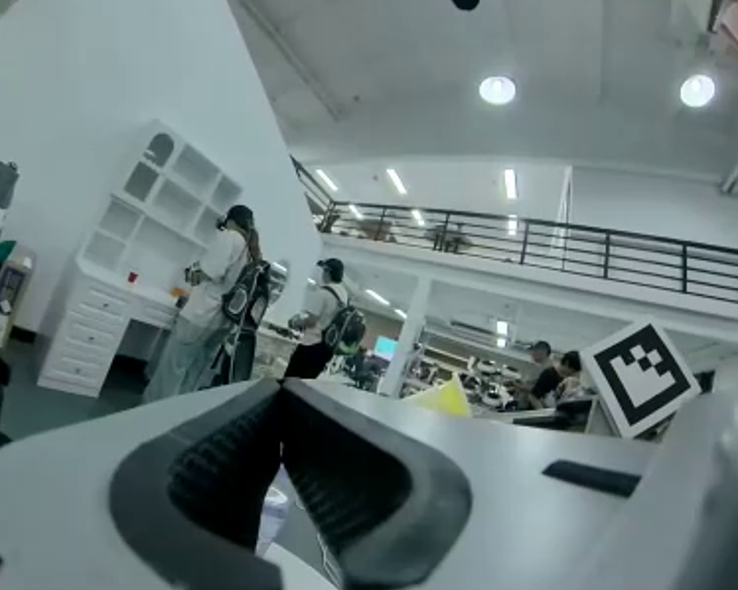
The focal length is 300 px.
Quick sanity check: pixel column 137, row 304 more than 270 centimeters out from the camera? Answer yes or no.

no

